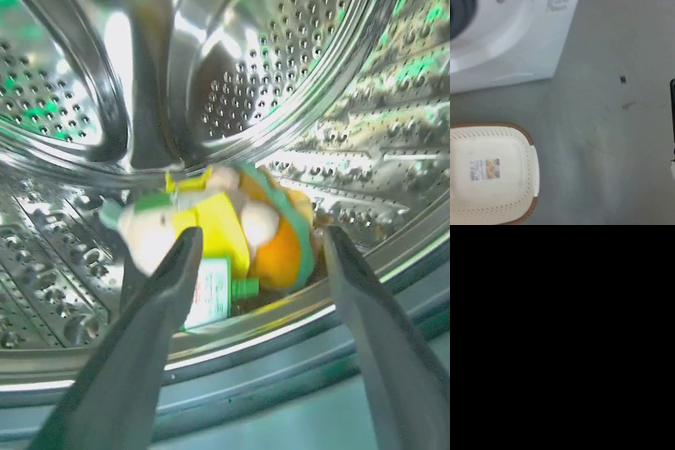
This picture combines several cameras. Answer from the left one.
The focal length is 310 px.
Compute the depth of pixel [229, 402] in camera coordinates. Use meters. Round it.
around 0.15 m
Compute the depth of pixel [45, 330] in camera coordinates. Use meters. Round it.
around 0.19 m
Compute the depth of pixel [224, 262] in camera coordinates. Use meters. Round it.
around 0.21 m
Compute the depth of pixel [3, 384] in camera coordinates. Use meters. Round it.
around 0.16 m
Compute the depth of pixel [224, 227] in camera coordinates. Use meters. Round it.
around 0.22 m
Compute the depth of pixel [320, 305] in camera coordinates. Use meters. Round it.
around 0.16 m
